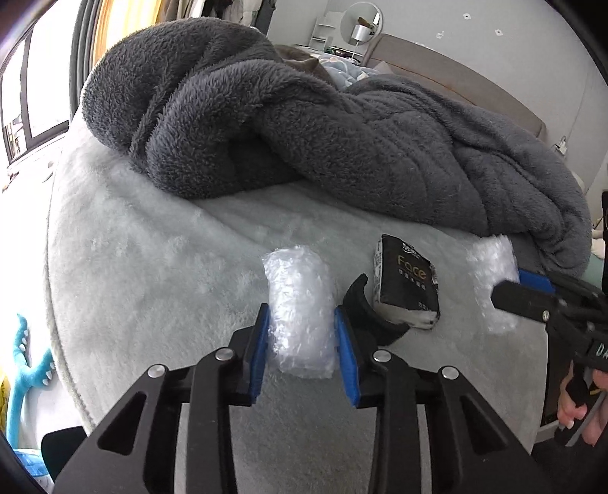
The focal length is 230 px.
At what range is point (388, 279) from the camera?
6.06 inches

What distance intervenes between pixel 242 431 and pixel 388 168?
235 mm

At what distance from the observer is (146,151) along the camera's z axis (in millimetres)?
159

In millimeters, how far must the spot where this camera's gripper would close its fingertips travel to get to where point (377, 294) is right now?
54

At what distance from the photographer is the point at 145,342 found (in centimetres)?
9.4

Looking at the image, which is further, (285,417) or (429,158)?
(429,158)

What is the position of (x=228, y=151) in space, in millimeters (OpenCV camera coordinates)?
(-57, -77, 163)

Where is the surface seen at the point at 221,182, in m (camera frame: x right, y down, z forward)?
(-0.067, -0.058, 0.181)

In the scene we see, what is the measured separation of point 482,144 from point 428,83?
60.52 inches

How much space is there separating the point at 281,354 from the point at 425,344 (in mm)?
107

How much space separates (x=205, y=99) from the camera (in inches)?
4.75

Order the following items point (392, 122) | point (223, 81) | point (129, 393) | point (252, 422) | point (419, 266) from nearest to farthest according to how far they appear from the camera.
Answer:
point (129, 393), point (252, 422), point (223, 81), point (419, 266), point (392, 122)

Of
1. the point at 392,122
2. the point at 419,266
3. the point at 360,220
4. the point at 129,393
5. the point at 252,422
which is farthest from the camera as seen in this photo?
the point at 392,122

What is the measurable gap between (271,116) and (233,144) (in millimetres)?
36

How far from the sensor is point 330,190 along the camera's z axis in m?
0.219

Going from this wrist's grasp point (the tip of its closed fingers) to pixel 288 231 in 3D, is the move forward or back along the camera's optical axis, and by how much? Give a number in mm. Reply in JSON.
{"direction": "forward", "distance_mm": 58}

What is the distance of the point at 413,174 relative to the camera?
223 mm

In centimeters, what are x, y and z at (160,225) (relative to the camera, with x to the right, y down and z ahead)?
(-10.4, -1.9, 14.8)

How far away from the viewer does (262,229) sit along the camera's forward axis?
181 mm

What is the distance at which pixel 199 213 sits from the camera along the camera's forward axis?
6.61 inches

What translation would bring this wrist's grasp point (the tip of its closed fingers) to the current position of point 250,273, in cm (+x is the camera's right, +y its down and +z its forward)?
(-3.2, -2.2, 1.3)

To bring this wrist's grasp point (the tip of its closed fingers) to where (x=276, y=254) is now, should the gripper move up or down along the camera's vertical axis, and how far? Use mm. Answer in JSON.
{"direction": "up", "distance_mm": 34}

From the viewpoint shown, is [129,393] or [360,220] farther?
[360,220]

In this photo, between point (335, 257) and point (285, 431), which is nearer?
point (285, 431)

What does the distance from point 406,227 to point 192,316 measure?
0.235 metres

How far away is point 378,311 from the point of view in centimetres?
14.4

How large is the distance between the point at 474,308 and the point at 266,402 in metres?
0.204
